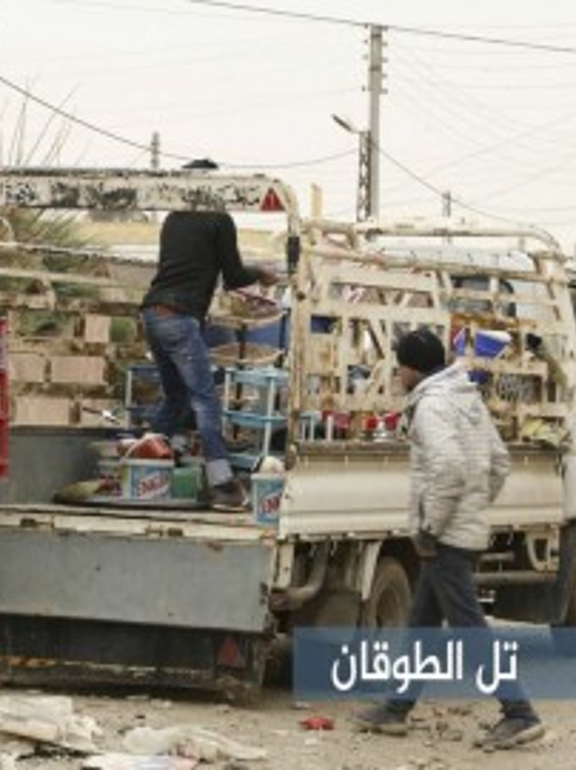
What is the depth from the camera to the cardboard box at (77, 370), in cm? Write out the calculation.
Edges: (49, 369), (104, 371)
Physical span across the view ≈ 31.3 cm
Span in pixels = sqrt((104 - 49)^2 + (371 - 369)^2) = 55 px
Focal length ≈ 2810 px
Depth = focal length * physical span / span in pixels = 2810 * 31.3 / 55 = 1599.1 cm
